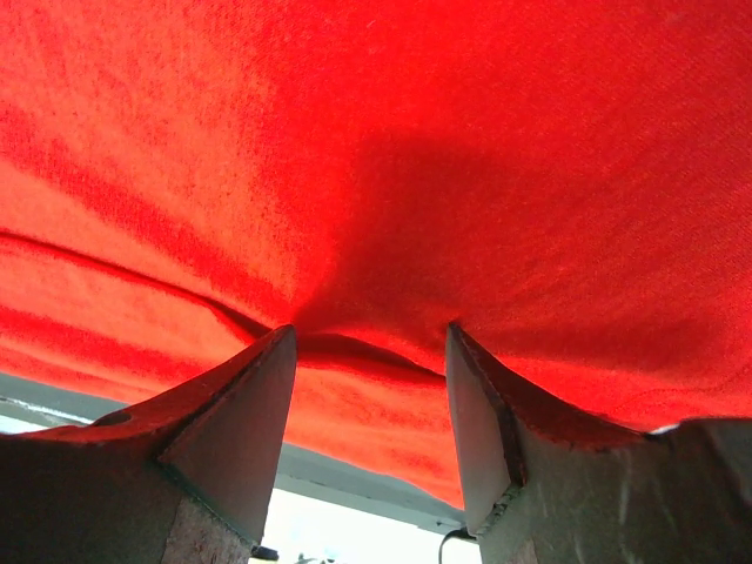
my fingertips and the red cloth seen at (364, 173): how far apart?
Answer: ~2.5 inches
